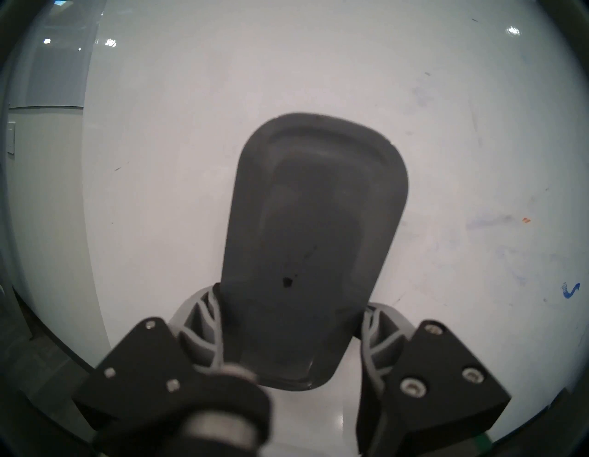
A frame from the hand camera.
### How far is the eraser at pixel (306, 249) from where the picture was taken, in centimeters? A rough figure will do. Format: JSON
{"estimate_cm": 9}

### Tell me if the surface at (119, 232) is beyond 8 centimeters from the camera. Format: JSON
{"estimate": true}

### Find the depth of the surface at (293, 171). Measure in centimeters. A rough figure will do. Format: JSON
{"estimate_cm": 8}

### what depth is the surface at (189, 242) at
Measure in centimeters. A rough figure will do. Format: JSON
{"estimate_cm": 12}

